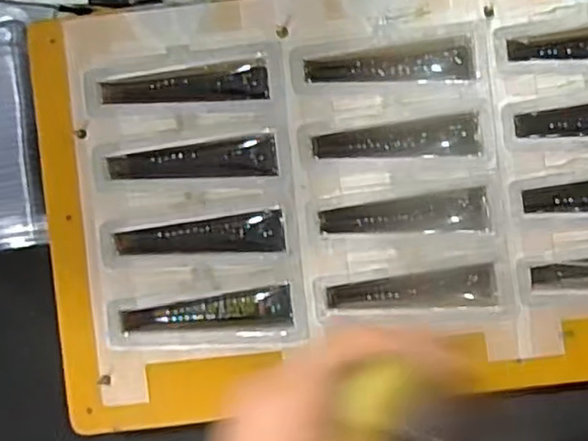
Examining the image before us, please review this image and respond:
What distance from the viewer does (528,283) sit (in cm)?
34.1

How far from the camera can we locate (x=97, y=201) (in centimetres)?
37.9

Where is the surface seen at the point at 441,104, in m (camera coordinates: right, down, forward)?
(0.082, -0.064, 0.347)

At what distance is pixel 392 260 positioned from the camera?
1.162 feet

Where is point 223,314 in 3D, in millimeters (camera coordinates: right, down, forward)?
(-35, 51, 372)

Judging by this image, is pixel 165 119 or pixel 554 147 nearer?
pixel 554 147

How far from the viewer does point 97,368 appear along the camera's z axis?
38.2 centimetres

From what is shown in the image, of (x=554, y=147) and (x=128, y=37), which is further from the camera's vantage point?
(x=128, y=37)

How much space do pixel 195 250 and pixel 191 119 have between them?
7.2 cm

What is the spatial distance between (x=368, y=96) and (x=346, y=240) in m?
0.079

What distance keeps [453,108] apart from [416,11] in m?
0.056

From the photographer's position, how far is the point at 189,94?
14.54 inches

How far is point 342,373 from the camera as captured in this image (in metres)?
0.250

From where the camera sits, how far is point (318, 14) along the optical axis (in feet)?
1.146

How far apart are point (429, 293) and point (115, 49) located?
218mm

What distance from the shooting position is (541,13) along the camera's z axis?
33.1 centimetres

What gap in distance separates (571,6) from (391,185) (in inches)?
5.41

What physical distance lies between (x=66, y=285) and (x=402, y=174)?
0.193m

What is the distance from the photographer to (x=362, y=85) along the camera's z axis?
35.3cm

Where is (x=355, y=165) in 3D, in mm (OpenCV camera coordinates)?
(36, -31, 354)

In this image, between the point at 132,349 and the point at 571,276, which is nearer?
the point at 571,276
